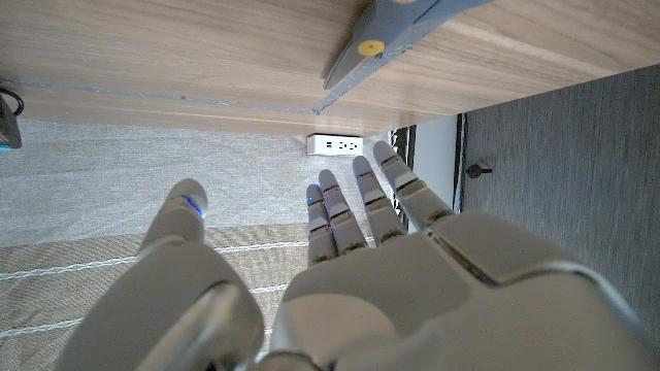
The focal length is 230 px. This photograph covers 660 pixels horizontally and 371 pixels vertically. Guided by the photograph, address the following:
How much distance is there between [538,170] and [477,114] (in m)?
0.489

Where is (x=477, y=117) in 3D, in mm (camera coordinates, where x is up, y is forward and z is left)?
(449, 1525, -1017)

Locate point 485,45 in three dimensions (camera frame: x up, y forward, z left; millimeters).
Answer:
(98, 168, -117)

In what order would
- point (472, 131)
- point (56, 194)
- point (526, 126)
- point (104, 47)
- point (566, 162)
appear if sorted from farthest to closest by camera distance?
point (472, 131)
point (526, 126)
point (566, 162)
point (56, 194)
point (104, 47)

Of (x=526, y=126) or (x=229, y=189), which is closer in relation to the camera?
(x=229, y=189)

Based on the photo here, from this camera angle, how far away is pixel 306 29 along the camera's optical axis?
0.152 metres

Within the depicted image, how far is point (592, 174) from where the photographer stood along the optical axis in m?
1.051

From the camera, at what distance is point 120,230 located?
508 millimetres

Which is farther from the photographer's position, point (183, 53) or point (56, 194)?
point (56, 194)

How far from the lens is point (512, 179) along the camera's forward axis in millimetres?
1348

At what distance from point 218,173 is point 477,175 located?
1.624 metres

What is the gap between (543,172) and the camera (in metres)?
1.209

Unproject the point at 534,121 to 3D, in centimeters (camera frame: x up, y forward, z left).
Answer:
(34.9, 123.9, -113.3)

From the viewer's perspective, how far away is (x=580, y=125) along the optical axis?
1.079 m

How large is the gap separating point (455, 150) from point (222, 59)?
6.336ft

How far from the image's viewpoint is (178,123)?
46.4 cm

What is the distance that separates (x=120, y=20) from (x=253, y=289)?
57.7cm

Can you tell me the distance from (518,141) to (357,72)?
1.544 metres

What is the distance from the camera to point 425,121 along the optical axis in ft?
1.366

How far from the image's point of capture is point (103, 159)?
1.615ft

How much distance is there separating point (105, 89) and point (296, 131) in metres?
0.339

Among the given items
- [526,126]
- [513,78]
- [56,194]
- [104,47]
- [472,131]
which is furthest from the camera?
[472,131]
